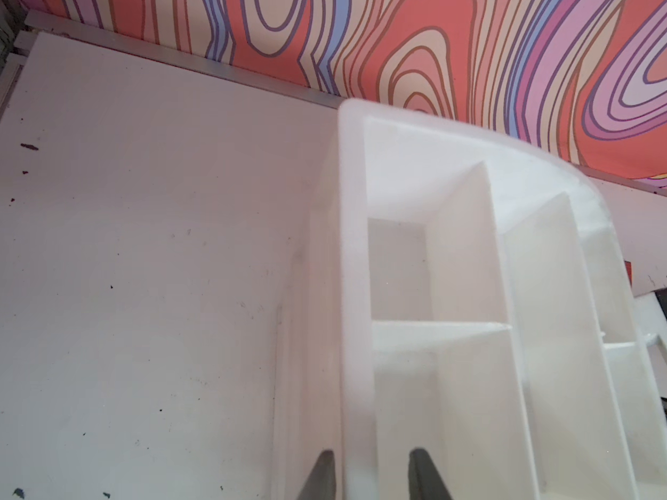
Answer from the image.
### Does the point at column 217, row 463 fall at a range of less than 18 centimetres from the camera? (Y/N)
N

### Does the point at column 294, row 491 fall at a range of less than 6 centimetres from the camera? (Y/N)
N

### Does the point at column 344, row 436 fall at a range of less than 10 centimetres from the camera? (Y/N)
Y

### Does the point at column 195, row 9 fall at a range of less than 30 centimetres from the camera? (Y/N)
N

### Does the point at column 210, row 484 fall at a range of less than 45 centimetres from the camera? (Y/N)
Y

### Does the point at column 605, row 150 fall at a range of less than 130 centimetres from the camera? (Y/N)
Y

